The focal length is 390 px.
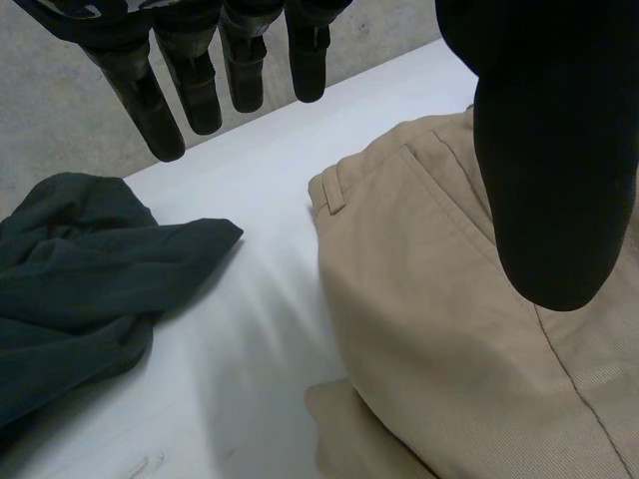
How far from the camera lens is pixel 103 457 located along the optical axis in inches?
8.16

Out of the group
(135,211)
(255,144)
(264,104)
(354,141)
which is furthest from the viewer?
(264,104)

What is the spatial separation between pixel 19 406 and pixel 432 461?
0.204 m

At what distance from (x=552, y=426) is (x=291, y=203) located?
0.946 ft

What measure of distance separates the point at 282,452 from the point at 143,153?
2.018ft

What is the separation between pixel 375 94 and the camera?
608 millimetres

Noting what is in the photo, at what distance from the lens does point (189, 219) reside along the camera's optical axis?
43.2 cm

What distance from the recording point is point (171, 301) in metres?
0.277

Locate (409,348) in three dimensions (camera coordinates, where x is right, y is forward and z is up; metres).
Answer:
(0.045, 0.197, -0.053)

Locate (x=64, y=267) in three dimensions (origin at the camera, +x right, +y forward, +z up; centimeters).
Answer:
(-17.5, 26.5, -1.7)

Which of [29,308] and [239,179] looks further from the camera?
[239,179]

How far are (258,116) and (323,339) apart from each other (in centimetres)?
58.1

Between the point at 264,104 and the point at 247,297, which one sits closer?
the point at 247,297

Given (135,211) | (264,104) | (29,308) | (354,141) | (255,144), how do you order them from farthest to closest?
(264,104), (255,144), (354,141), (135,211), (29,308)

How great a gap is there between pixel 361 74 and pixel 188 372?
0.672m

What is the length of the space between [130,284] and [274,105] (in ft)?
1.770

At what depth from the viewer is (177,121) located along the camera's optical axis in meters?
0.666

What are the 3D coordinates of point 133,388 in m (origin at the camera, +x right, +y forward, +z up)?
(-0.116, 0.242, -0.091)

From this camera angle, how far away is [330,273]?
0.260m

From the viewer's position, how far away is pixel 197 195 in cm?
48.6

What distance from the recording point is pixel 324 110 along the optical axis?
62.5cm

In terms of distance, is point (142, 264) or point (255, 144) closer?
point (142, 264)

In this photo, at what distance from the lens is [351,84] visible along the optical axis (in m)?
0.716
